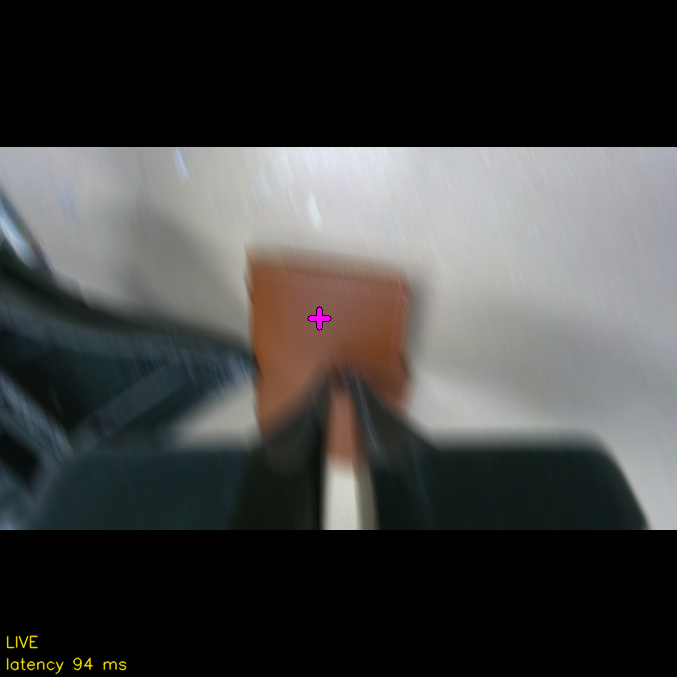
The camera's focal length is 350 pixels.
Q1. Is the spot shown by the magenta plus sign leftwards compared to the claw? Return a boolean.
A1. true

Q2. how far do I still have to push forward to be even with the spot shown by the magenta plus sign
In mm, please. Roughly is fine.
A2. 28 mm

